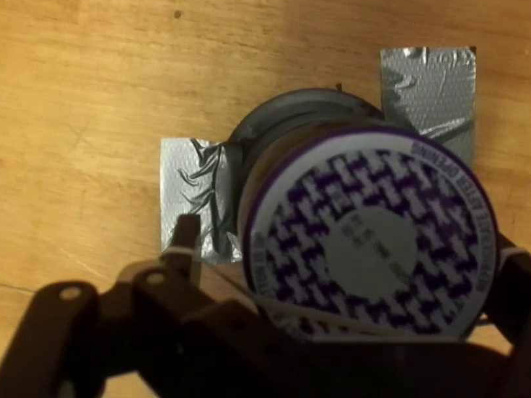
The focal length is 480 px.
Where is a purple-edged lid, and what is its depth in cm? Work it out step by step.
Position in the image: (371, 230)
Opposite edges: (258, 195), (497, 255)
Span in pixels = sqrt((497 - 258)^2 + (255 - 195)^2) = 246 px
Actual span ≈ 6.8 cm
Distance from the camera = focal length * actual span / span in pixels = 480 * 6.8 / 246 = 13.3 cm
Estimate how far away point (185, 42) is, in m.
0.256
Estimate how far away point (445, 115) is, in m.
0.253
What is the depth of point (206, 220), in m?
0.263
